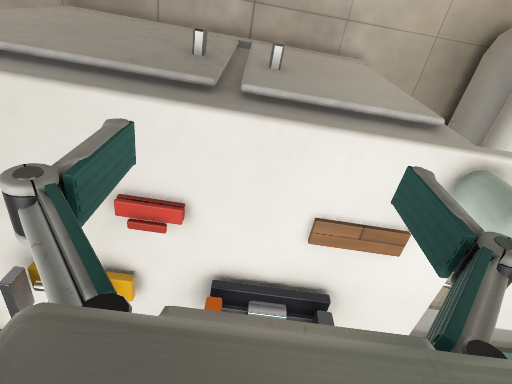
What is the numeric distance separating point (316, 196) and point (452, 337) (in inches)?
16.21

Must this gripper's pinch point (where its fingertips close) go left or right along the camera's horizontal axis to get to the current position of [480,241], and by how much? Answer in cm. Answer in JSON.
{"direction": "right", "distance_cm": 7.7}

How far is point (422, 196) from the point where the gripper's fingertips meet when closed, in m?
0.077

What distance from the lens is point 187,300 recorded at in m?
0.621

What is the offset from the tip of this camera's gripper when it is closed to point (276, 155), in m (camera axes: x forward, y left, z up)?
(0.281, -0.022, 0.037)

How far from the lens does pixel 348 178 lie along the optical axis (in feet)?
1.542

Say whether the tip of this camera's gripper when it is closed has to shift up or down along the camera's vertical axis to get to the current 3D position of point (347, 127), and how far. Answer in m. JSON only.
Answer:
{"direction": "up", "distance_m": 0.075}

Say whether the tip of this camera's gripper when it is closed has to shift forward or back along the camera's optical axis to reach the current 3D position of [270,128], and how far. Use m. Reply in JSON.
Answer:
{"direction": "forward", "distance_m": 0.260}

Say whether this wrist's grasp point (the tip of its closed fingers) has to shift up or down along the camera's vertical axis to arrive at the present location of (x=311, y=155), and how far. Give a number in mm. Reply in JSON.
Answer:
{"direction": "up", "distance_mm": 37}

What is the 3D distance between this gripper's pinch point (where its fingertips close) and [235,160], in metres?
0.291

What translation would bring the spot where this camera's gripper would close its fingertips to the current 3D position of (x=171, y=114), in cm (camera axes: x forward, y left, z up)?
(25.3, 12.2, 8.9)

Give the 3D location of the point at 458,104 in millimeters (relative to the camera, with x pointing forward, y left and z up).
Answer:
(1076, -691, 299)

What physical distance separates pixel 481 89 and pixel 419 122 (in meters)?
0.626

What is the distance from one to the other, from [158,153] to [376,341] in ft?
1.429

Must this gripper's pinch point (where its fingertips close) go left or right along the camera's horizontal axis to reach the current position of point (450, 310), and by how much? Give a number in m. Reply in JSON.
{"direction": "right", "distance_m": 0.047}

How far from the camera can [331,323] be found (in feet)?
1.718

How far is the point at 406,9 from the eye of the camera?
98.6 centimetres

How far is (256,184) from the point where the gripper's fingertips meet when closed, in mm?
307

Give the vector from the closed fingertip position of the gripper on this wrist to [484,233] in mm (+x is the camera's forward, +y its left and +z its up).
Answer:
(-49, -81, -32)

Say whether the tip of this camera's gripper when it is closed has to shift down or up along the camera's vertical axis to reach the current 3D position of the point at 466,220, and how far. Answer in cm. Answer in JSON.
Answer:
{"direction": "down", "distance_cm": 2.7}
